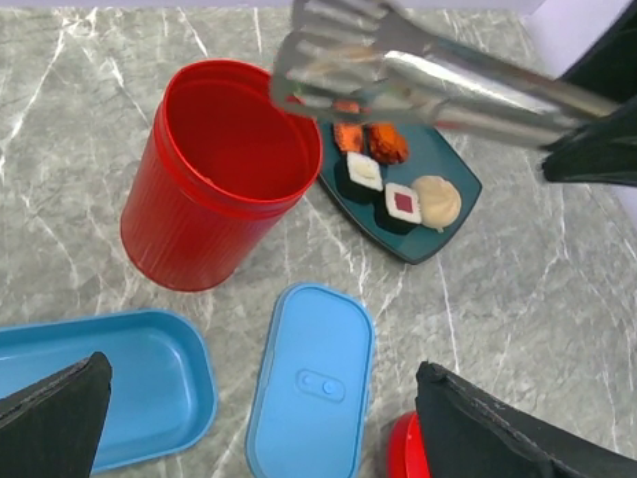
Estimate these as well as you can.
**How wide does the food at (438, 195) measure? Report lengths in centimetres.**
4.4 cm.

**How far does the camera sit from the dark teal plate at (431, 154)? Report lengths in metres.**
0.606 m.

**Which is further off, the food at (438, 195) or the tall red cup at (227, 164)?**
The food.

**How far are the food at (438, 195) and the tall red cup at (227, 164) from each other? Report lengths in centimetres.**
23.7 cm.

